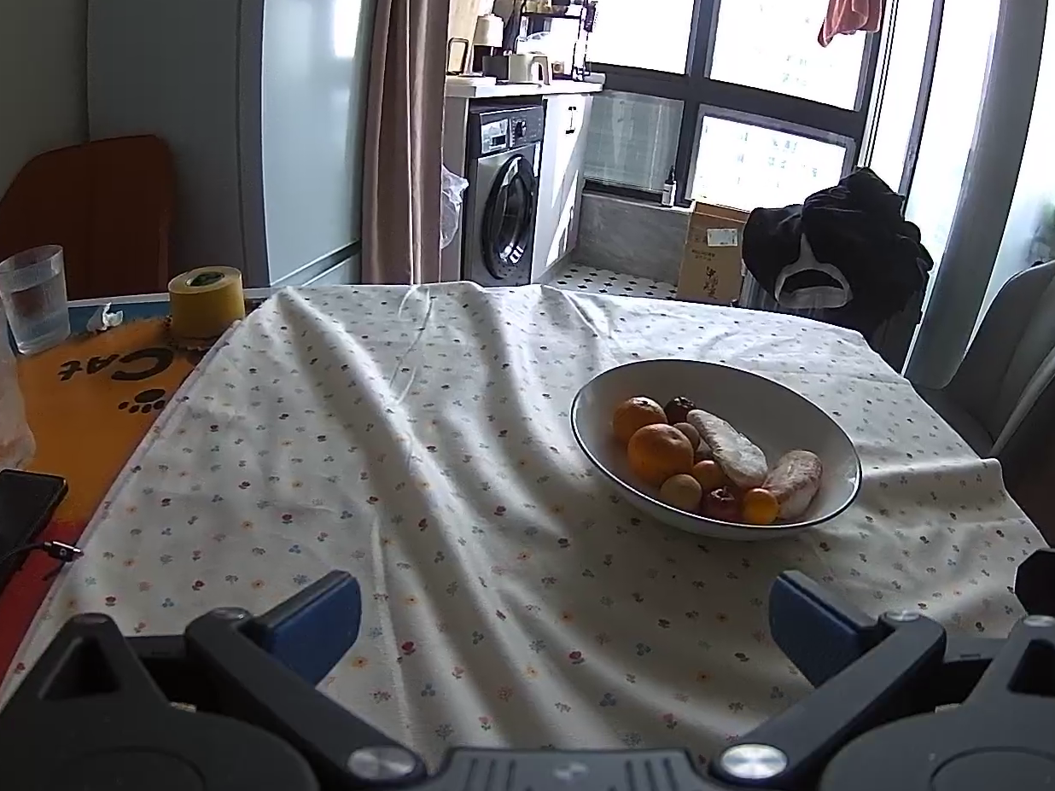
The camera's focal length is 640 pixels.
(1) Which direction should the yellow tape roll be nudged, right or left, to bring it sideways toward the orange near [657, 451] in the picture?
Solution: Right.
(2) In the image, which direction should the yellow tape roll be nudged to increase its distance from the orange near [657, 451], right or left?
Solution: Left.
